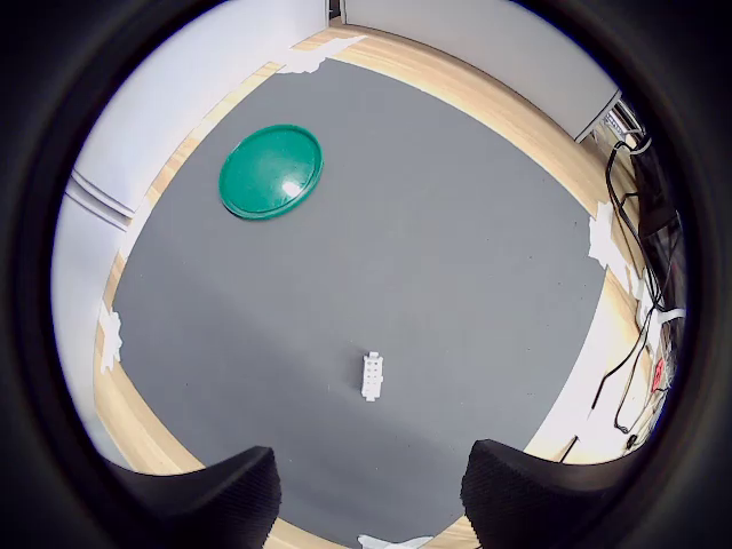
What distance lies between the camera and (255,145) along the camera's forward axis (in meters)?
0.227

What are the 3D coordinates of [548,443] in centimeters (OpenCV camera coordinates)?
(15.5, 13.9, 19.2)

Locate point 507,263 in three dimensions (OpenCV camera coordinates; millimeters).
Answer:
(99, -14, 215)

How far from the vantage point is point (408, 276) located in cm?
21.4

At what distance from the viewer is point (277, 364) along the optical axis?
20.5 cm

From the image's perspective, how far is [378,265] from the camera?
215mm

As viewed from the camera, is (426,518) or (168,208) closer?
(426,518)

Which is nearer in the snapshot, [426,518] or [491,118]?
[426,518]

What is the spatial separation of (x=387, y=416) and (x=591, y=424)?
218mm

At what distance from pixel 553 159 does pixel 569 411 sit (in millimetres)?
234

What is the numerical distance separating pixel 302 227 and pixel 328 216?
19 mm

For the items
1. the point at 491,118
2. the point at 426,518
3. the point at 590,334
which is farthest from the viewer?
the point at 491,118

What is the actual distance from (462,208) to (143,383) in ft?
1.039

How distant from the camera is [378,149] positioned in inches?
9.01

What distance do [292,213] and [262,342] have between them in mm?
92

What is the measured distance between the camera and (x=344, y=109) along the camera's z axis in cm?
23.6

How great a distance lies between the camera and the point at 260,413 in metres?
0.199

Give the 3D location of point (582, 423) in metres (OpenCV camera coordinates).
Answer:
(0.203, 0.133, 0.193)

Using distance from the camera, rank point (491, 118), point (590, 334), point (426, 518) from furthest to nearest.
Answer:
1. point (491, 118)
2. point (590, 334)
3. point (426, 518)

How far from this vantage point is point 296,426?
0.651 ft

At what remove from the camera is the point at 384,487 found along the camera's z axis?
190 millimetres

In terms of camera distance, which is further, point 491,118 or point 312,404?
point 491,118

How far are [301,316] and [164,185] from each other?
0.194 m
